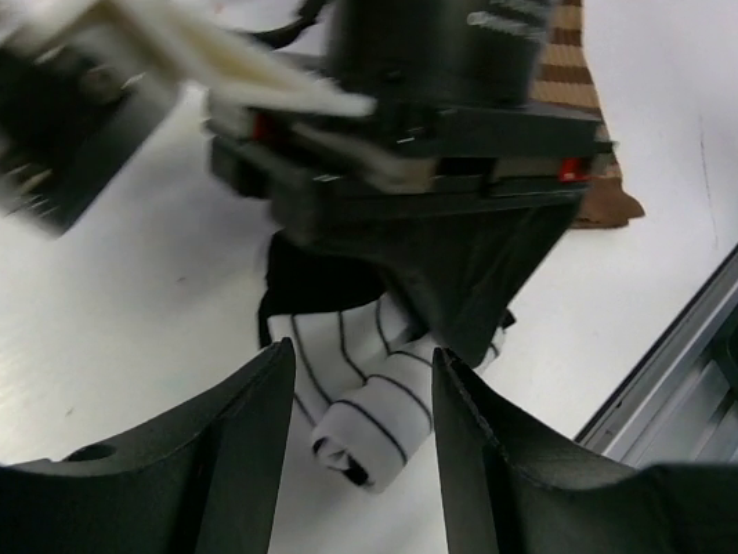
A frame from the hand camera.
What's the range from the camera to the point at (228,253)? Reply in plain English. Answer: 0.206 meters or so.
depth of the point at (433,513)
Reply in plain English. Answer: It's about 0.216 meters away.
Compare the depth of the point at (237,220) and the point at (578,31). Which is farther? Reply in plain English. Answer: The farther one is the point at (578,31).
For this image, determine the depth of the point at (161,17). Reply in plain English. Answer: Maybe 0.089 meters.
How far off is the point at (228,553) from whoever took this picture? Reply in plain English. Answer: Around 0.089 meters.
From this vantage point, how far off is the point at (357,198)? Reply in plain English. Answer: Its depth is about 0.113 meters.
